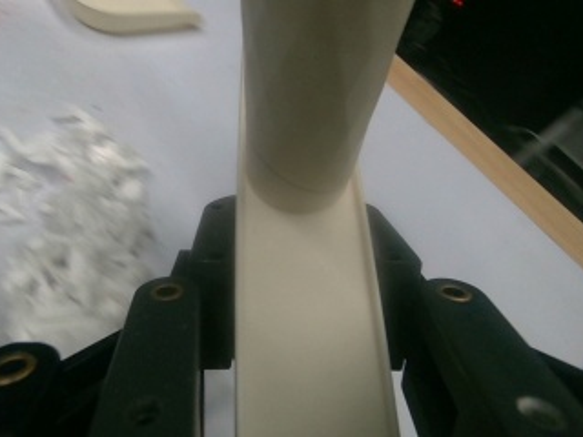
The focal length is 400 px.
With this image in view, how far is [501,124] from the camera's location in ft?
5.289

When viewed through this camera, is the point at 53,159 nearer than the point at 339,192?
No

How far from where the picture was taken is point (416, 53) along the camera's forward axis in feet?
6.057

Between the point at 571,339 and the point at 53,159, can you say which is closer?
the point at 53,159

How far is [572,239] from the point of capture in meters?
0.392

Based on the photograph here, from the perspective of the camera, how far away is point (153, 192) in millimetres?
233

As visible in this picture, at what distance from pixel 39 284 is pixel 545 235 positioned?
0.377 metres

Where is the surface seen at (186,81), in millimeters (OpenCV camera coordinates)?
(-82, -107, 301)

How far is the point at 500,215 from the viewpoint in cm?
34.4

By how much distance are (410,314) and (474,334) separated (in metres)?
0.016

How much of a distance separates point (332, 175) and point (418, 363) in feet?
0.133

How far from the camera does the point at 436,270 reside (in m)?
0.282

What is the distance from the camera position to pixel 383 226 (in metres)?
0.095

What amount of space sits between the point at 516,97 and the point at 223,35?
152.1 cm

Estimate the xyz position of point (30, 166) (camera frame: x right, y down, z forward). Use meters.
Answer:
(-0.147, -0.029, 0.210)

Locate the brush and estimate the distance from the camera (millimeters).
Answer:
(305, 182), 88 millimeters

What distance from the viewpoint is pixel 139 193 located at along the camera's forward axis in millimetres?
228

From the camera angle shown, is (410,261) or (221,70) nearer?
(410,261)
